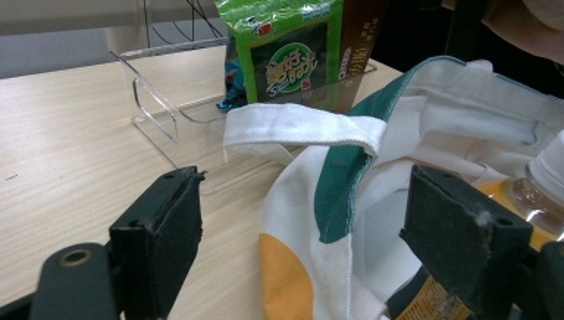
### Tell me which of the spot at pixel (35, 151) and the spot at pixel (363, 80) sits nearer to the lens. Reply in plain English.
The spot at pixel (35, 151) sits closer.

### Tell me which of the spot at pixel (319, 11) and the spot at pixel (329, 93) sits nearer to the lens. Reply in plain English.
The spot at pixel (319, 11) sits closer.

### camera to the spot at pixel (295, 33) distance pls
Measure in inches. Reply in plain English.
Approximately 11.7 inches.

### Estimate depth: the spot at pixel (13, 134). Measure in inches. Reply in plain English.
Somewhere near 12.6 inches.

